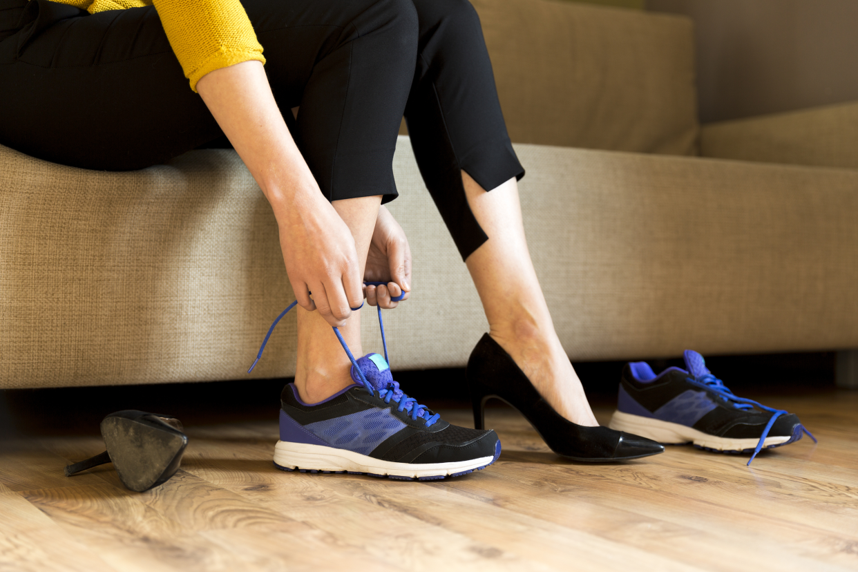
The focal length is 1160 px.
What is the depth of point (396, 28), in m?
1.242
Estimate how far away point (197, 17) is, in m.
1.150
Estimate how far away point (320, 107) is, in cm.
121.6
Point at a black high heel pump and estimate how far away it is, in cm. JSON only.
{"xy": [541, 414], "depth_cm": 132.5}
